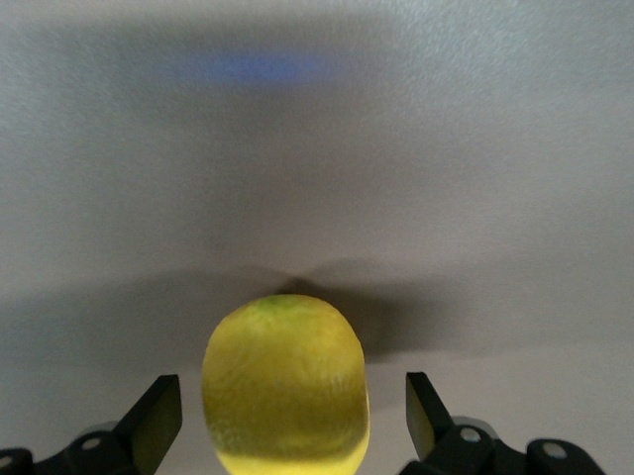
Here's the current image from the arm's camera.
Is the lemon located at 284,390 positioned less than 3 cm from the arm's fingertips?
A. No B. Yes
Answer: A. No
